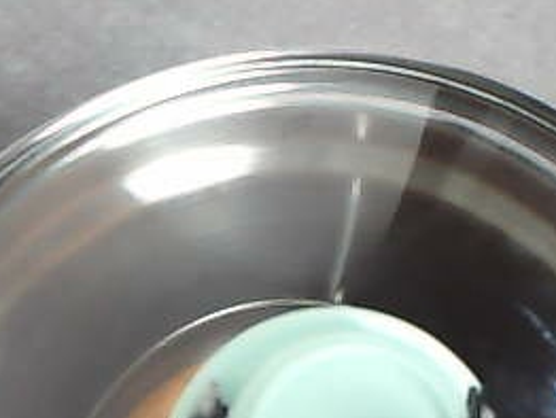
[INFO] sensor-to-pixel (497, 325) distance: 17.2 cm
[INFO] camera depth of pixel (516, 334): 17.1 cm
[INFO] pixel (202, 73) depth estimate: 17.4 cm
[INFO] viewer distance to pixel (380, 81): 17.5 cm
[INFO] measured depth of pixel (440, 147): 17.6 cm
